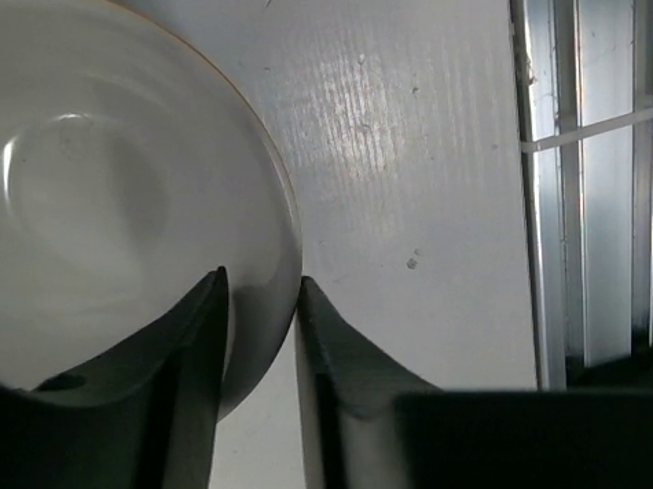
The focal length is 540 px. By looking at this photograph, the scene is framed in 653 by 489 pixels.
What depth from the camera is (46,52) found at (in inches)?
4.69

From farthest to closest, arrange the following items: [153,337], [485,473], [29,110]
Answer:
[29,110], [153,337], [485,473]

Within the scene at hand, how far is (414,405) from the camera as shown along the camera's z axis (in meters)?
0.033

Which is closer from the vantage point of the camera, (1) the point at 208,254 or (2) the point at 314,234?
(1) the point at 208,254

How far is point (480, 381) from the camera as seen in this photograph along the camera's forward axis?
0.767 ft

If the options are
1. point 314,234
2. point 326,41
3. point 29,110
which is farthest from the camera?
point 314,234

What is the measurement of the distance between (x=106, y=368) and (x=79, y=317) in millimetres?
95

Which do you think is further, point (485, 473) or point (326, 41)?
point (326, 41)

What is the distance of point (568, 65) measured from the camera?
0.189m

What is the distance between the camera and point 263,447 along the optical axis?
0.223 metres

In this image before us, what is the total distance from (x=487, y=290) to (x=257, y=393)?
99mm

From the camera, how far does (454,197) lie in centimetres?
20.0

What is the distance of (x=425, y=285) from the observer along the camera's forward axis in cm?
21.1

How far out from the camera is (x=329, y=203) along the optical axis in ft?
0.625

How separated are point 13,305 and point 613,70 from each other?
0.704 ft

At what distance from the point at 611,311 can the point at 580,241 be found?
0.125 ft

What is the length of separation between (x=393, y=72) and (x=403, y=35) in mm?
12

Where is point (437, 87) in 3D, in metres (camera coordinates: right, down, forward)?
(0.037, -0.053, 0.183)

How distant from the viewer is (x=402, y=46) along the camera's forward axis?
176 mm

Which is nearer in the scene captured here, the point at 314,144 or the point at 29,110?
the point at 29,110

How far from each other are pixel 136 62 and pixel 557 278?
0.178m

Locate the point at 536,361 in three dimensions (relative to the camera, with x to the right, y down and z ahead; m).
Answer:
(0.089, 0.050, 0.238)

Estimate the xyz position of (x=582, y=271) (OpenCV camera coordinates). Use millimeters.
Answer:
(102, 11, 223)
